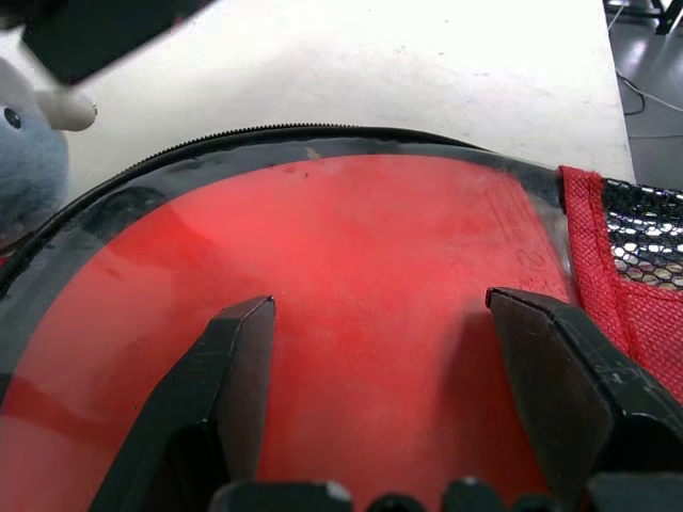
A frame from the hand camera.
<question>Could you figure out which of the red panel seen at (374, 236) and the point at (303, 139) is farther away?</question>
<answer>point at (303, 139)</answer>
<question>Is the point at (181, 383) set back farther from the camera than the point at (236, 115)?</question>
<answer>no</answer>
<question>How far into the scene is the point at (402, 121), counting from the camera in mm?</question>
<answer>182</answer>
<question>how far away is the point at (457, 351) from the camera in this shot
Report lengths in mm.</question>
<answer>106</answer>
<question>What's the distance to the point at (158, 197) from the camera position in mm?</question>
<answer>138</answer>
